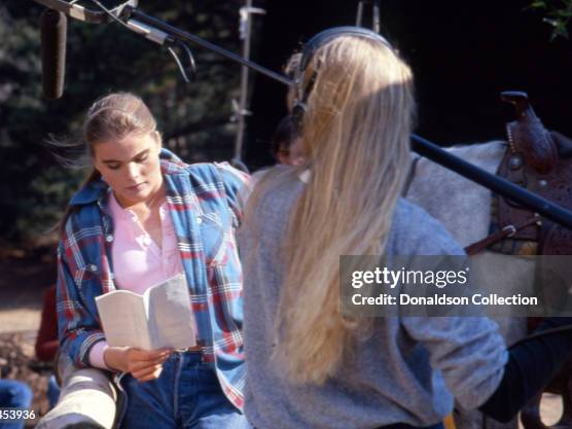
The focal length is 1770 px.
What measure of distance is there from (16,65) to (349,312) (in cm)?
2077

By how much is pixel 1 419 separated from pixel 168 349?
2.63 metres

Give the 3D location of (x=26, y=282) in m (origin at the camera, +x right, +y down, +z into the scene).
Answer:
(-3.30, 0.86, 22.48)

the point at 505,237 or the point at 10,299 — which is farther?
the point at 10,299

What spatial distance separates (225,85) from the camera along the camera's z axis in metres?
22.7

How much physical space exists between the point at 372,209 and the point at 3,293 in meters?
18.6

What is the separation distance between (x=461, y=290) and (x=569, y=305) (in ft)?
1.18

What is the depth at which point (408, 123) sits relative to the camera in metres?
3.19

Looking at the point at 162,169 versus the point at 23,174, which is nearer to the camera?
the point at 162,169

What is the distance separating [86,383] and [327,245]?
2.22 m

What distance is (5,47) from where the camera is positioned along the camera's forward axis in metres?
24.9

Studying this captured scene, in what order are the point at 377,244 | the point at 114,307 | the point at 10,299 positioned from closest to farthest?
1. the point at 377,244
2. the point at 114,307
3. the point at 10,299

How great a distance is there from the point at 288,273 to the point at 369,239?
26 cm

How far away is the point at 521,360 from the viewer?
3.16 metres

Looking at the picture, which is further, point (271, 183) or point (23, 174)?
point (23, 174)

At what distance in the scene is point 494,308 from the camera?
5.91 meters

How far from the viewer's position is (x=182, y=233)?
524cm

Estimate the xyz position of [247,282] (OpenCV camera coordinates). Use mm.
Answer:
(-76, 133, 3477)

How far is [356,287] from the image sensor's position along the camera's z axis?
10.1 feet

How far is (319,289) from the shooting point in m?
3.08

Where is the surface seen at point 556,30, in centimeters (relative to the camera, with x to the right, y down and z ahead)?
(112, -76, 732)

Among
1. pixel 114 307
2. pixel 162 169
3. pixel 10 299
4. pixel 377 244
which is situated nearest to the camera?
pixel 377 244

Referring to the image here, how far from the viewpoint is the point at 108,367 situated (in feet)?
17.0
